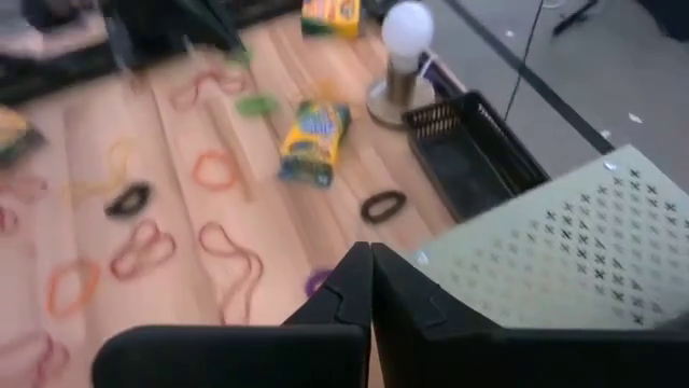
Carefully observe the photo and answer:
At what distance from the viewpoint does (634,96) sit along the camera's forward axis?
1574mm

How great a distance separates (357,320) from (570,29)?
7.587 ft

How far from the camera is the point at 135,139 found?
0.50m

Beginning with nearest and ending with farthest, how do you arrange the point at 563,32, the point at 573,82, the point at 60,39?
the point at 60,39, the point at 573,82, the point at 563,32

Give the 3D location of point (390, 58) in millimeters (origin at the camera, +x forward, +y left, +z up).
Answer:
(428, -61, 169)

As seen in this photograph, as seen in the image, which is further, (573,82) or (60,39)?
(573,82)

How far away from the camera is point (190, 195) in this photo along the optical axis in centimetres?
45.3

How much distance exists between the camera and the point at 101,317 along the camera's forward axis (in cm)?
38.3

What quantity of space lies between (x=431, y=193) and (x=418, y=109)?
0.362 feet

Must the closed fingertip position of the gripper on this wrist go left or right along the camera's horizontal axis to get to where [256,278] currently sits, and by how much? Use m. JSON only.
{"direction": "left", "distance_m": 0.106}

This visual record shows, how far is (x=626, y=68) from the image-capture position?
166.2cm

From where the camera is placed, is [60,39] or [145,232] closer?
[145,232]

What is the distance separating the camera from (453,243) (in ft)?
0.81

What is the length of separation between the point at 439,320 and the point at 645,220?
0.897 ft

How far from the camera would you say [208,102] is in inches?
20.92

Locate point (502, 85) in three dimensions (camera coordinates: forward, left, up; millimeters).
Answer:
(1647, -766, 526)

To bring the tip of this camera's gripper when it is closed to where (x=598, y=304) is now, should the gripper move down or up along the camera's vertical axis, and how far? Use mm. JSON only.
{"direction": "down", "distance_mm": 51}

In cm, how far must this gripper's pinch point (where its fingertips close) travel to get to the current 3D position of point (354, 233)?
30.9

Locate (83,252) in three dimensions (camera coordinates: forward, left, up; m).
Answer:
(0.421, 0.314, -0.068)

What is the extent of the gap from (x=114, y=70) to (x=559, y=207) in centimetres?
65.7

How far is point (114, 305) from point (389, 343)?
0.42 m

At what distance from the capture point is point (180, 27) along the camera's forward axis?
272mm

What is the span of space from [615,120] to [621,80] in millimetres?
268

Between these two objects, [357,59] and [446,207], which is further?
[357,59]

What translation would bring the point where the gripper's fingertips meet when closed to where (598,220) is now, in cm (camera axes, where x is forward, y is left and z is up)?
(13.9, -17.4, 0.1)

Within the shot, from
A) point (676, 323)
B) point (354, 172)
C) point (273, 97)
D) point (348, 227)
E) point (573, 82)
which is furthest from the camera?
point (573, 82)

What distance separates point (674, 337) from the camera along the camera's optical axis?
0.04 meters
